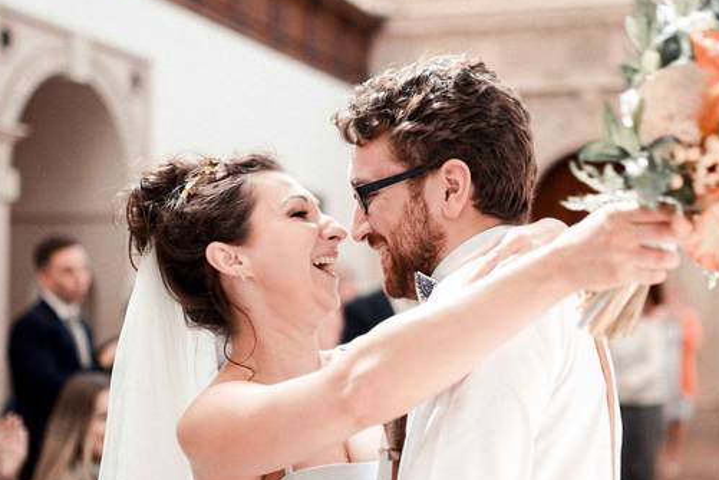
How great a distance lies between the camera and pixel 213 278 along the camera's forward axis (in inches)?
76.0

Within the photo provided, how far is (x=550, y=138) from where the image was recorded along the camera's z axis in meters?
13.2

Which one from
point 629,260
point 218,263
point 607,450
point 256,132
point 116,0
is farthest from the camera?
point 256,132

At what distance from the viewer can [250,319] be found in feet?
6.19

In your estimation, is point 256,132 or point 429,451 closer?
point 429,451

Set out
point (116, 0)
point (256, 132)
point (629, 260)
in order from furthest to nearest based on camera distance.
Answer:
point (256, 132) → point (116, 0) → point (629, 260)

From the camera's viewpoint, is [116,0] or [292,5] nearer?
[116,0]

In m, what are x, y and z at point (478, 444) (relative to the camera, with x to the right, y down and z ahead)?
(0.14, 0.24, 1.35)

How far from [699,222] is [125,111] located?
797 cm

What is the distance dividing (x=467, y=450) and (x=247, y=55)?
9586mm

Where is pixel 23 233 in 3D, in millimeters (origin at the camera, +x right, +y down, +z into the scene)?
(-2677, -48, 9420)

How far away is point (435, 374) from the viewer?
4.38 feet

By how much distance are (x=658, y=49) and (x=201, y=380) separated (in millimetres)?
1191

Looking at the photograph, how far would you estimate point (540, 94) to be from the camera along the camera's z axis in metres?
13.1

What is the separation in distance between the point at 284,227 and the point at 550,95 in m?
11.6

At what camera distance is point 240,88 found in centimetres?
1052

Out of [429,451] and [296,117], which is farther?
[296,117]

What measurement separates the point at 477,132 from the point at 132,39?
766cm

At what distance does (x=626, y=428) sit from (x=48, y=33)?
4.93 m

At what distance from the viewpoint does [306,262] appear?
1.87m

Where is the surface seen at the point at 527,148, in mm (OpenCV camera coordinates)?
(239, -129, 1653)

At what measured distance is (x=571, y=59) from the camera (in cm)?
1299

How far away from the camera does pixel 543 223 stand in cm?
158
